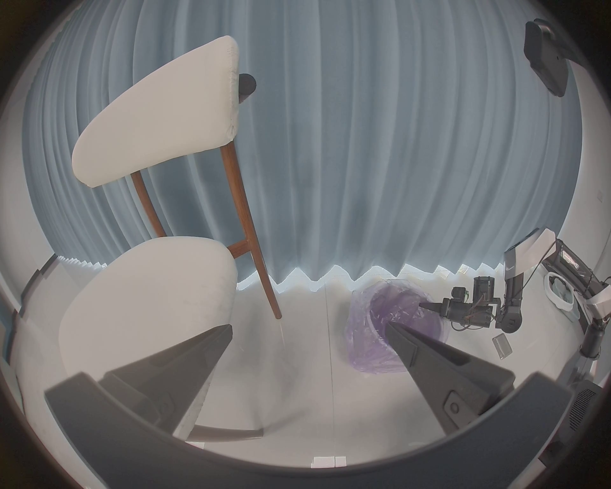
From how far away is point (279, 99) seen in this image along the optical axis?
36.3cm

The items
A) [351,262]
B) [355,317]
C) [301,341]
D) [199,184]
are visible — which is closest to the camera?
[355,317]

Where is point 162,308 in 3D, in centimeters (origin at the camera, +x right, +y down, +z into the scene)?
(-19.1, 8.5, 16.9)

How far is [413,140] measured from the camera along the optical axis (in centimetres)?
44.2

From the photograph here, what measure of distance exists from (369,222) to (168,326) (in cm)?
57.3

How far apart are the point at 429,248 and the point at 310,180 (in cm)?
66.3

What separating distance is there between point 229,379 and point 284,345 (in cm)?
22.9

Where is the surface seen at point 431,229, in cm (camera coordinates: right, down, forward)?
(57.5, -7.3, 64.1)

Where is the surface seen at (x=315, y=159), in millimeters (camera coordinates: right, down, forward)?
(28, -233, 416)

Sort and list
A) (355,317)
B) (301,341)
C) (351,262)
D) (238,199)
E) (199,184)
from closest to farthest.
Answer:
(238,199) → (355,317) → (199,184) → (301,341) → (351,262)

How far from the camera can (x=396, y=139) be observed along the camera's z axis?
1.379ft

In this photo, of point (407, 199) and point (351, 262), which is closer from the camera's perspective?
point (407, 199)

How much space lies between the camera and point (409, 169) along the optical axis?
501 millimetres

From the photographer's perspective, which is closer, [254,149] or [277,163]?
[254,149]

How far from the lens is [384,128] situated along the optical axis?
362mm

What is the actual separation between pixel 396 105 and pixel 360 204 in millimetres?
329

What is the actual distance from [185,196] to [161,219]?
0.13 m

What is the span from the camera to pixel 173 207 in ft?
1.59

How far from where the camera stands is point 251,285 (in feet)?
2.51

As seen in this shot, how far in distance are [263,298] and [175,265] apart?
1.669ft

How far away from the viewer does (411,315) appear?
41.3cm

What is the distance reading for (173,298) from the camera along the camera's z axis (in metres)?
0.18

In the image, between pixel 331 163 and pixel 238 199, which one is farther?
pixel 331 163
